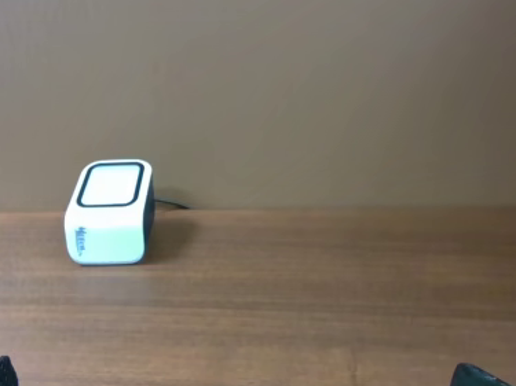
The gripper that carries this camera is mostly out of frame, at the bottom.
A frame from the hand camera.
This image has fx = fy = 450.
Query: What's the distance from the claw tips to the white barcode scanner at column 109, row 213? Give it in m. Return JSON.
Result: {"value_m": 0.42}
